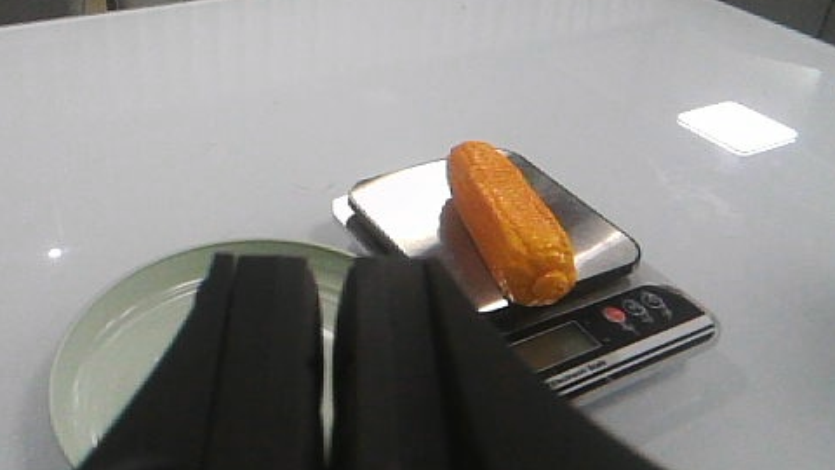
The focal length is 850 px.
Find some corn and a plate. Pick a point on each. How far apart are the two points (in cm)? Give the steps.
Corn: pixel (524, 246), depth ≈ 44.5 cm
Plate: pixel (113, 345), depth ≈ 45.0 cm
Difference across the image ≈ 22.1 cm
Depth difference = 45.0 − 44.5 = 0.5 cm
Straight-line distance = √(difference across the image² + depth difference²) = √(22.1² + 0.5²) = 22.1 cm
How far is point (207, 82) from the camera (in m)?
0.763
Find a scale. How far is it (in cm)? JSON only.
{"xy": [625, 324], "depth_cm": 46.9}
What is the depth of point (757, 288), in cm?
53.6
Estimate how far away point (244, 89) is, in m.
0.752
